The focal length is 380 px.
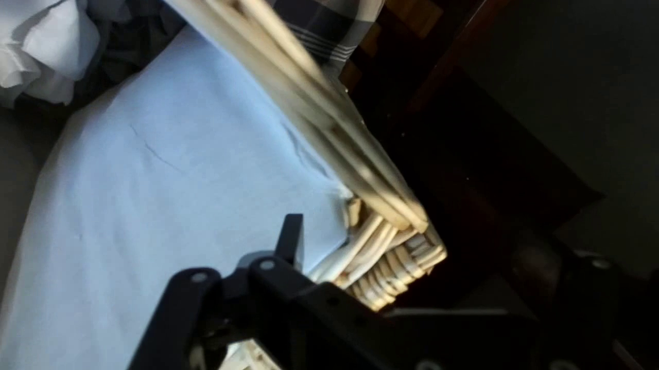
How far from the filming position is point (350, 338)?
7.9 centimetres

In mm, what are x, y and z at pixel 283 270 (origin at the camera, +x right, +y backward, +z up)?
(-15, -112, -25)

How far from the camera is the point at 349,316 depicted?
8.6cm

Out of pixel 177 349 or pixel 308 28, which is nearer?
pixel 177 349

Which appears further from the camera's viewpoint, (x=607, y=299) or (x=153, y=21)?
(x=153, y=21)

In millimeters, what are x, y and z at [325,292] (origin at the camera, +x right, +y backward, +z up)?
(-2, -94, -27)

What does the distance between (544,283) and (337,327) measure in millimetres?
90

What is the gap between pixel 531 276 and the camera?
143 mm

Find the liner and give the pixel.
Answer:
(206, 153)

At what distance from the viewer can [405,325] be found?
0.082 meters

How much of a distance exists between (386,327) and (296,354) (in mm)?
31

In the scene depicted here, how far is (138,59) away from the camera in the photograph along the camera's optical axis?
1.904 feet

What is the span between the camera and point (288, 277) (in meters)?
0.108

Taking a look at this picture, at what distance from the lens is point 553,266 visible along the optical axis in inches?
5.07

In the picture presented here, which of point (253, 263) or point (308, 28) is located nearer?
point (253, 263)

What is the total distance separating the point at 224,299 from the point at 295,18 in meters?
0.657

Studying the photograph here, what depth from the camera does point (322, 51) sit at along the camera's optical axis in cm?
75.9
